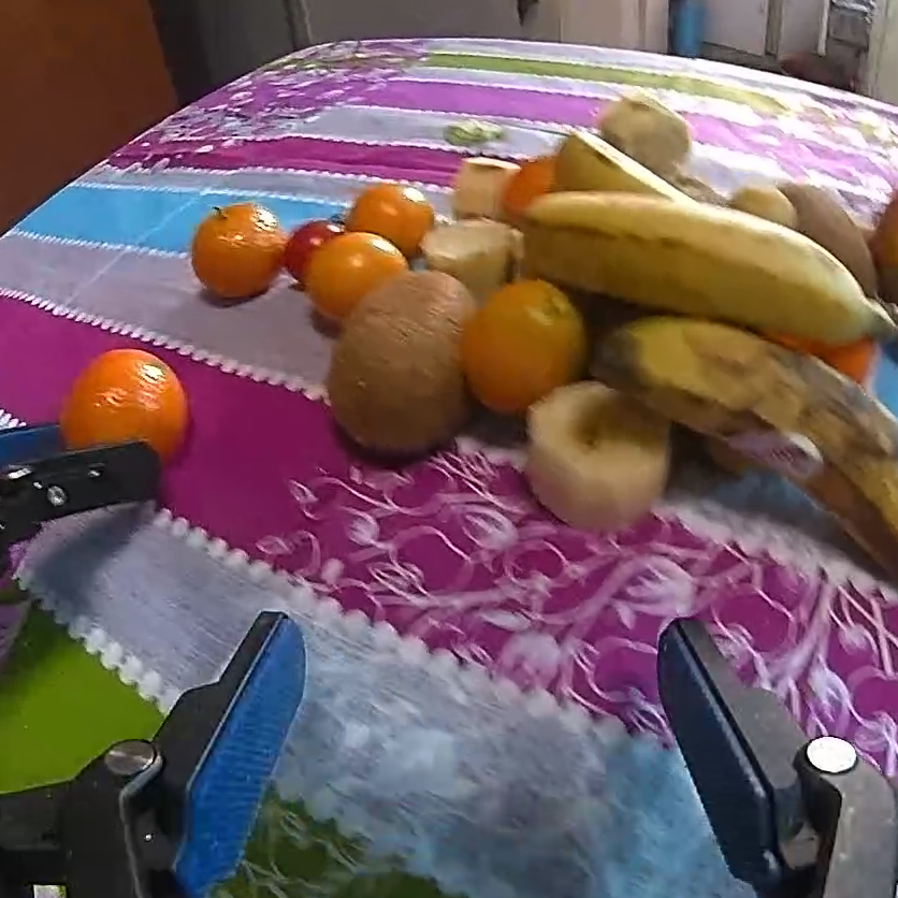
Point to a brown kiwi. 401,361
